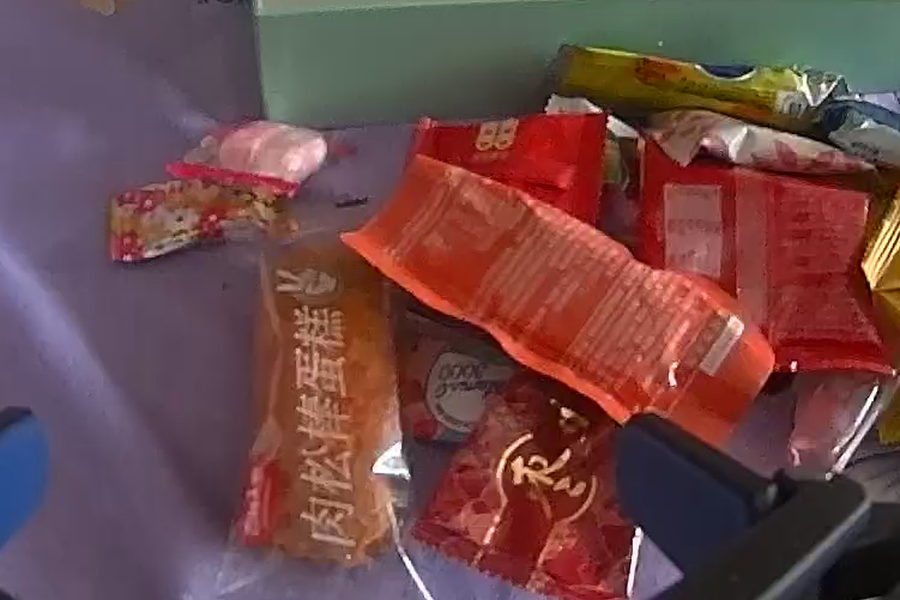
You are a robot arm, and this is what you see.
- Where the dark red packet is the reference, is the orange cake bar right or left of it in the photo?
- left
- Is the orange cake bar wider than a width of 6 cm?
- no
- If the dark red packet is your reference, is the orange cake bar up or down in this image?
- up
